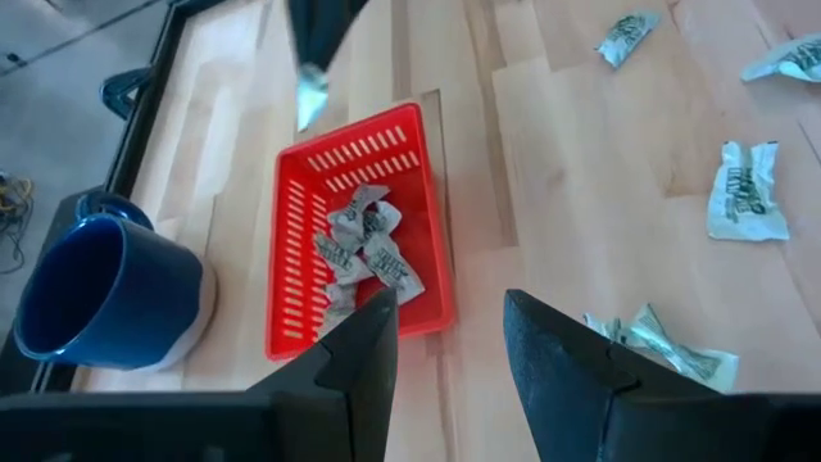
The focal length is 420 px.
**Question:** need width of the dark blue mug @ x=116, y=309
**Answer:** Approx. 12.8 cm

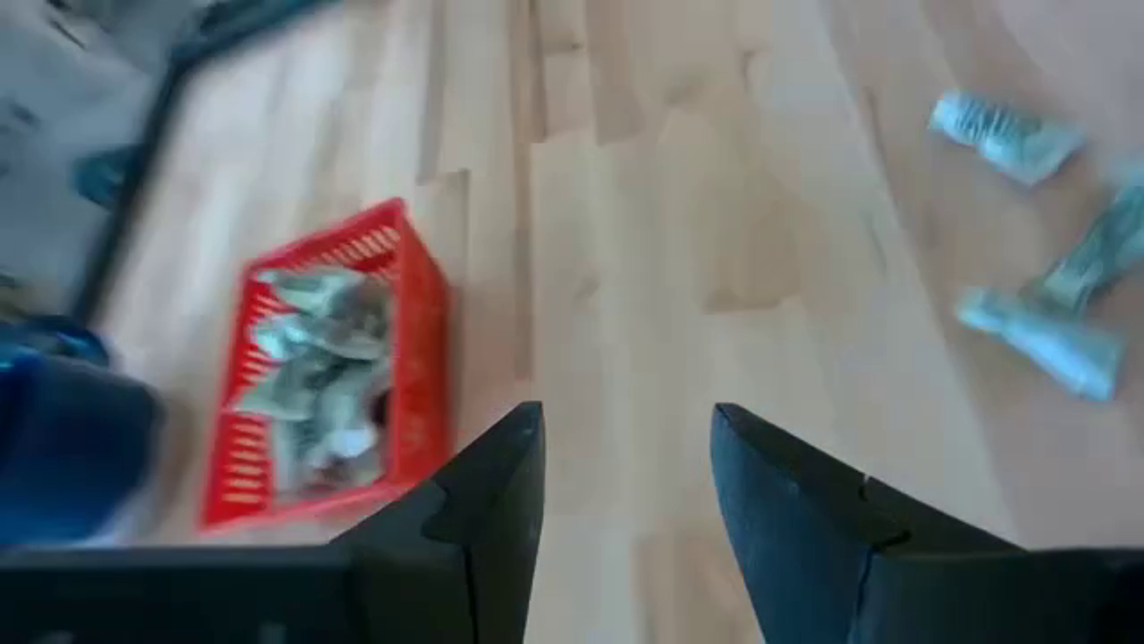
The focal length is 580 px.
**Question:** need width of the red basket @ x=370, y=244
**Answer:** Approx. 11.4 cm

